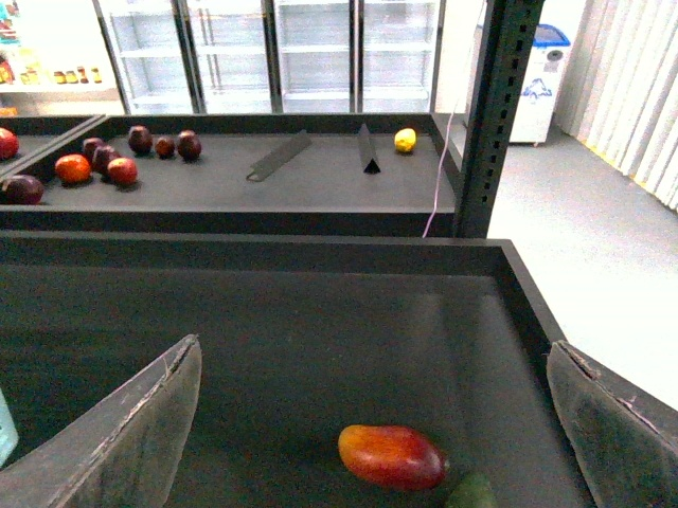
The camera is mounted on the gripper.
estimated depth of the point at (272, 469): 48.8 centimeters
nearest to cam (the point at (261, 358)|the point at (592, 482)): the point at (592, 482)
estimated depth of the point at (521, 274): 70.8 centimeters
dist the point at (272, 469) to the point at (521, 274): 49.4 centimeters
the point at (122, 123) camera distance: 150.6 centimeters
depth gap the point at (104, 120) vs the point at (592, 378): 138.3 centimeters
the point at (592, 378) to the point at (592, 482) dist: 2.2 centimeters
